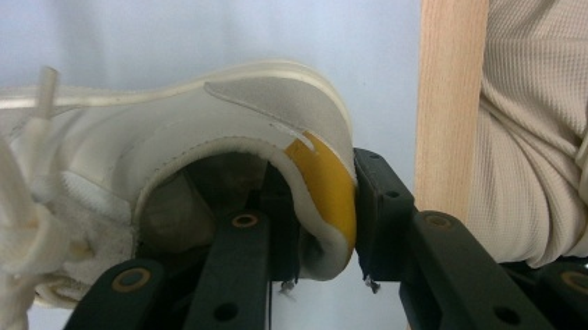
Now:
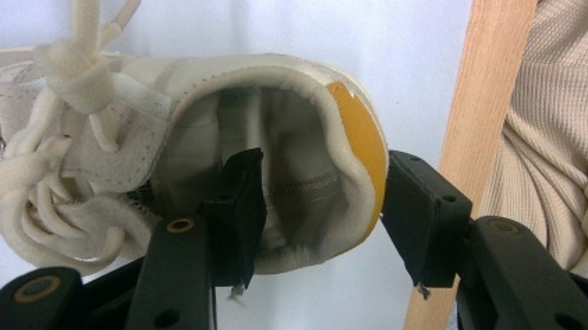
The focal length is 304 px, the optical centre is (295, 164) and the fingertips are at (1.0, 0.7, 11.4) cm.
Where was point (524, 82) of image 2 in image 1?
[500, 60]
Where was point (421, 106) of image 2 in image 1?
[388, 85]
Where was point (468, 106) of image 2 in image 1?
[440, 81]
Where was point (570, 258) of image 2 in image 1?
[575, 229]
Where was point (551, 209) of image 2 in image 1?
[547, 181]
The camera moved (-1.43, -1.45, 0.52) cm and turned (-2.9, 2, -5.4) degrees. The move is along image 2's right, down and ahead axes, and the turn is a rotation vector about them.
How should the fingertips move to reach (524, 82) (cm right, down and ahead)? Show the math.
Same point in image 1: (500, 60)
Lens distortion: small
Corrected for the turn = (500, 60) rotated by (2.9, -2, 5.4) degrees = (498, 64)
Disparity in x = 498 − 524 = -26 px
Pixels from centre = 498 − 295 = 203 px
Depth = (focal length × move right − pixels from centre × move ahead) ÷ disparity = (304 × (-1.43) − 203 × 0.52) ÷ (-26) = (-434.72 − 105.56) ÷ (-26) = -540.28 ÷ (-26) = 20.8 cm
Right of the camera ≈ 15.9 cm
Down from the camera ≈ -5.7 cm
Offset = (right, down, depth) − fingertips = (15.9, -5.7, 20.8) − (1.0, 0.7, 11.4) = (14.9, -6.4, 9.4) cm
Would the fingertips close on that exact spot? no
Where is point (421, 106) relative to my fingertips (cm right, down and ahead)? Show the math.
Same point in image 1: (388, 85)
Lens distortion: small
Corrected for the turn = (388, 85) rotated by (2.9, -2, 5.4) degrees = (385, 78)
Disparity in x = 385 − 421 = -36 px
Pixels from centre = 385 − 295 = 90 px
Depth = (focal length × move right − pixels from centre × move ahead) ÷ disparity = (304 × (-1.43) − 90 × 0.52) ÷ (-36) = (-434.72 − 46.8) ÷ (-36) = -481.52 ÷ (-36) = 13.4 cm
Right of the camera = (x − centre x) × depth ÷ focal length = (421 − 295) × 13.4 ÷ 304 = 5.6 cm
Down from the camera = (y − centre y) × depth ÷ focal length = (106 − 164) × 13.4 ÷ 304 = -2.6 cm
Offset = (right, down, depth) − fingertips = (5.6, -2.6, 13.4) − (1.0, 0.7, 11.4) = (4.6, -3.3, 2.0) cm
Would the fingertips close on that exact spot? no
